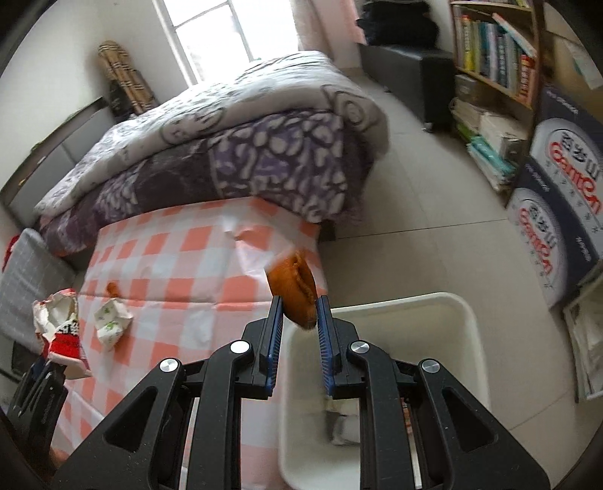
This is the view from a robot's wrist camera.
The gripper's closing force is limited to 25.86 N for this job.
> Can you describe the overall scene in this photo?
A gripper with black arms and blue tips holds a small orange-brown item in a room with a pale tiled floor. Below it are a checkered cloth with a few small items on it and an open, pale container. A bed, a window and a shelf of books are in the background.
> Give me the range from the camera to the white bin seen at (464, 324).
21.3cm
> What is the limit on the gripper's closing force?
25.86 N
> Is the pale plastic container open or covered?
Open
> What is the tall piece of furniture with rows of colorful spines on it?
It is a bookshelf.
